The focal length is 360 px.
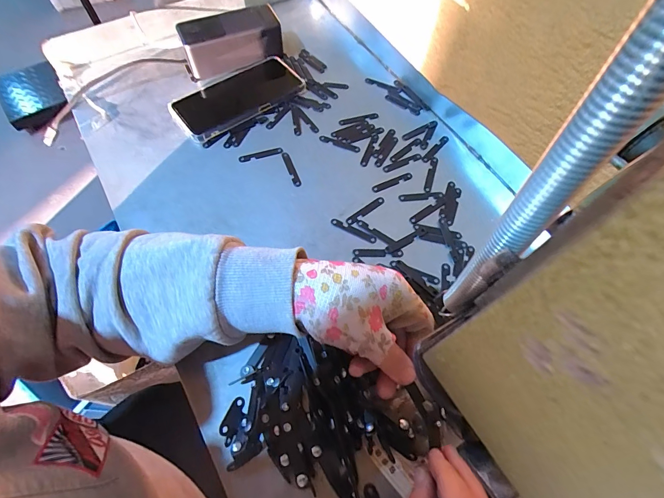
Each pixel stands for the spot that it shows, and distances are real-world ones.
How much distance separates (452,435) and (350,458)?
8.3 cm

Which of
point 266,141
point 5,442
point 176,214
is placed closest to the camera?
point 5,442

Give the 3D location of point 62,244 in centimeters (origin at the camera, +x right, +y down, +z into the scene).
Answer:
(-20.6, -0.3, 27.2)

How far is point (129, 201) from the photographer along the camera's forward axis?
388 millimetres

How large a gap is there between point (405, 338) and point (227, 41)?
41.8 centimetres

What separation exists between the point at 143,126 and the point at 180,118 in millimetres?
47

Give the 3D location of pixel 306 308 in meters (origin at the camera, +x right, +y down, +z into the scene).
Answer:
(-0.018, 0.041, 0.245)

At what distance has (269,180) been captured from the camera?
410mm

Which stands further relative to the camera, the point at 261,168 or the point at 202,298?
the point at 261,168

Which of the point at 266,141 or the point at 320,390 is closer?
the point at 320,390

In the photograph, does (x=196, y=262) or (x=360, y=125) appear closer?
(x=196, y=262)

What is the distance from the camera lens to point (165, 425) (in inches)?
16.63

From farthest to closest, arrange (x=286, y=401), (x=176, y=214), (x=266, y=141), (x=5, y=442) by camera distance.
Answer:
(x=266, y=141), (x=176, y=214), (x=286, y=401), (x=5, y=442)

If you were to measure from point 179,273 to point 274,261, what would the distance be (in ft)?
0.228

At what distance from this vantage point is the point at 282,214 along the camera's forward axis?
389 mm

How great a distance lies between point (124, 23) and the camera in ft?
1.561

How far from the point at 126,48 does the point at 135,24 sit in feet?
0.143

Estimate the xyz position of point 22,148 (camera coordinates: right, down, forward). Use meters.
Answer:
(-1.252, -0.407, 1.441)

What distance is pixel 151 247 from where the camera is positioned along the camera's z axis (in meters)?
0.268

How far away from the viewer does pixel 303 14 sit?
55.3 cm

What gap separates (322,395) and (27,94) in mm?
1912

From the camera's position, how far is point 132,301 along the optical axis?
0.261 metres

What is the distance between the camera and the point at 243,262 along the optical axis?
0.254 m
